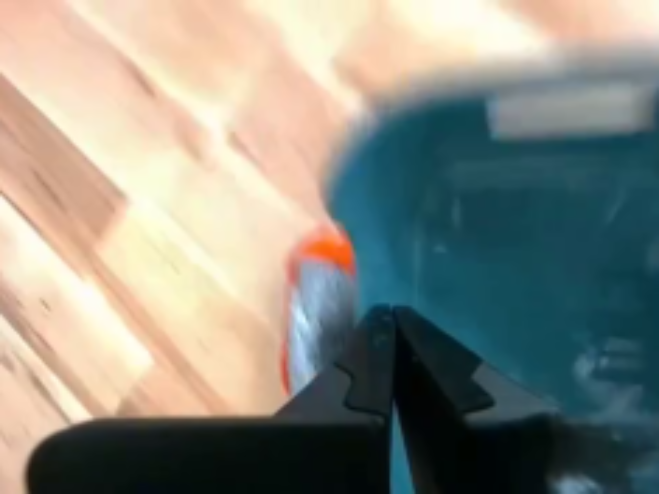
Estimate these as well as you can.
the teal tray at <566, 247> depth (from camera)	13.3 centimeters
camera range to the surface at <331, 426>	3.5 centimeters
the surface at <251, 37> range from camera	16.6 centimeters
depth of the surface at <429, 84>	14.5 centimeters
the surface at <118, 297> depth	19.2 centimeters
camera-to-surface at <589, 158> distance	13.0 centimeters
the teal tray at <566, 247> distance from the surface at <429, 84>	6.8 centimeters
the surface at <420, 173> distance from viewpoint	14.7 centimeters
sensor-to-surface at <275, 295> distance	16.8 centimeters
